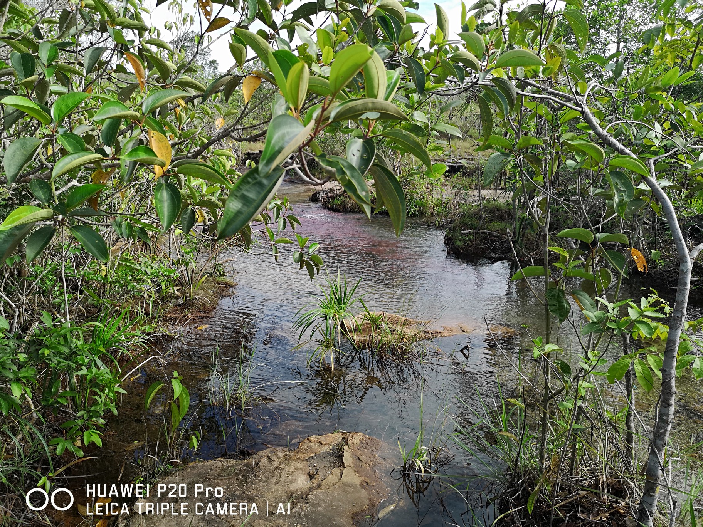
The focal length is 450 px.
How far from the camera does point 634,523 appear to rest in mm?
1498

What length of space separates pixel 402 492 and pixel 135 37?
217cm

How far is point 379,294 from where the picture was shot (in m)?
4.88

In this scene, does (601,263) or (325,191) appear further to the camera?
(325,191)

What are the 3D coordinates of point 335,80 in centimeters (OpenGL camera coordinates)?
(-2, 26, -64)

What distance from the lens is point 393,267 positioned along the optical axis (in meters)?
5.94

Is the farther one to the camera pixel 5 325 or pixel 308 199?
pixel 308 199

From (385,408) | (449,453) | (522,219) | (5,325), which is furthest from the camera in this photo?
(522,219)

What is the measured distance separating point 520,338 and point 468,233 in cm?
328

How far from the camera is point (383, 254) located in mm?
6594

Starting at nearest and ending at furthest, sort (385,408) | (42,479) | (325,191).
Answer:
(42,479), (385,408), (325,191)

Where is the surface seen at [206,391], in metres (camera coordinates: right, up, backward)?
(-0.93, -0.82, -2.85)

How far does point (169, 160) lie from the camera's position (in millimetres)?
983

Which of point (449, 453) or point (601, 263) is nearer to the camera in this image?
point (449, 453)

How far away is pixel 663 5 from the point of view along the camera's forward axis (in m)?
1.85

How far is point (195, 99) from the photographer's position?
7.52ft

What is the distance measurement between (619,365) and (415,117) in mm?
913

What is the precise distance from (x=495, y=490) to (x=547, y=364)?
75cm

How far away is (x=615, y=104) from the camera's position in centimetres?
185

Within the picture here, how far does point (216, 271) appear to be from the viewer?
4805mm

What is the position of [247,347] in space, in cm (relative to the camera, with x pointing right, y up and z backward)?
(-82, -66, -353)

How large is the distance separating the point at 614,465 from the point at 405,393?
4.63 feet

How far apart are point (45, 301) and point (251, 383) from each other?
4.28ft
